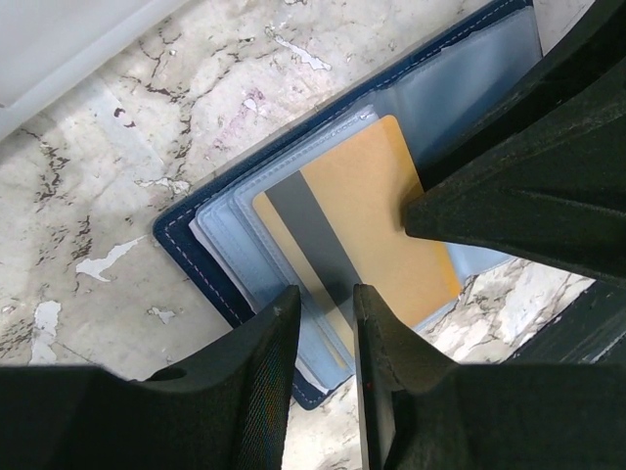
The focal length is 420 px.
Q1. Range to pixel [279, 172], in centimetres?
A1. about 13.3 cm

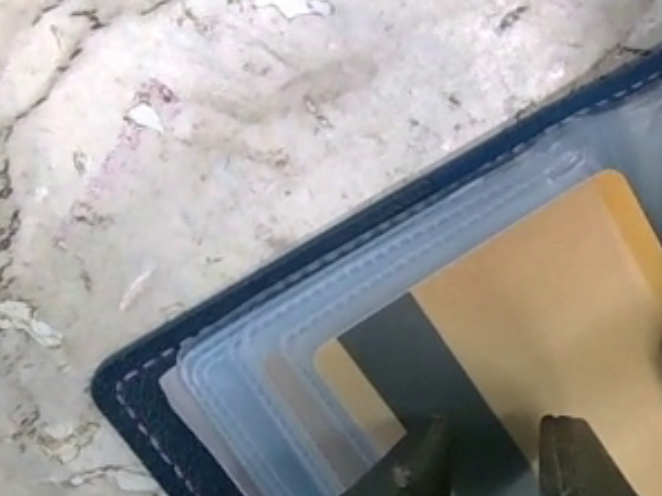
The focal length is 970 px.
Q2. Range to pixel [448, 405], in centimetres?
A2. about 14.9 cm

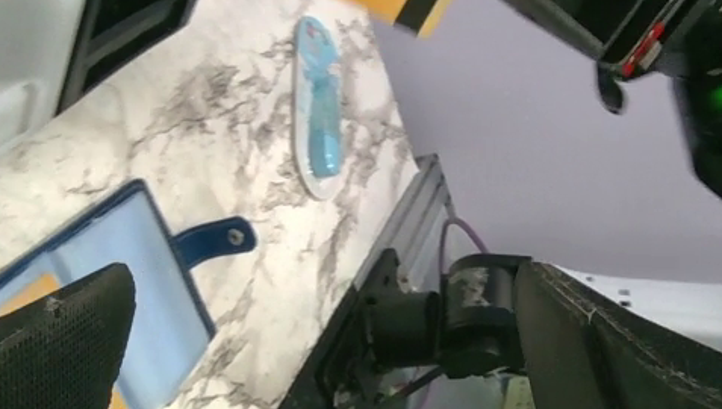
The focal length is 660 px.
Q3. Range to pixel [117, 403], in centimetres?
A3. about 30.2 cm

